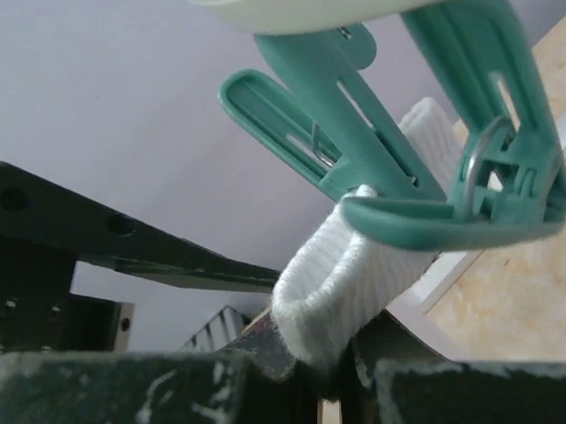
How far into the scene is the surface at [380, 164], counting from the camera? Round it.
9 centimeters
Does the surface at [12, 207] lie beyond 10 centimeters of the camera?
Yes
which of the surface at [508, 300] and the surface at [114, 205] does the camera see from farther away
The surface at [114, 205]
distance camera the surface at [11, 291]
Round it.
16 centimeters
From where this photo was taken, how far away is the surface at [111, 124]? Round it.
53 centimeters
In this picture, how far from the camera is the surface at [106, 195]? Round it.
57 centimeters
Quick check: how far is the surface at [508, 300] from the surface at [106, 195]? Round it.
46 centimeters
